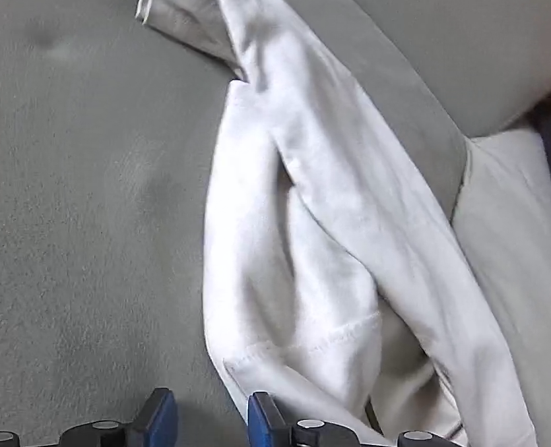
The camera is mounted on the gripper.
Can you tell how far the surface at x=166, y=378 is from the camera (millimetres)? Format: JSON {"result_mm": 152}
Can you tell how far the surface at x=120, y=64 is from the camera (millimetres)? Format: JSON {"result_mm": 198}
Can you tell how far the surface at x=303, y=276 is from the camera (millimetres)? Format: JSON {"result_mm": 201}
Can you tell how far the surface at x=96, y=293 is from the camera (millimetres)? Format: JSON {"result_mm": 148}
Can you tell how far the surface at x=171, y=159 is from the camera (millimetres)? Format: JSON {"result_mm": 195}
Can you tell how far the surface at x=115, y=93 is from the camera (millimetres)? Format: JSON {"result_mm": 190}
Q: distance between the surface at x=96, y=293 and the surface at x=303, y=276 (millimetres)? Format: JSON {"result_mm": 87}
Guess how far the surface at x=369, y=40 is from the lens. [millimetres] Format: JSON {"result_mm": 414}
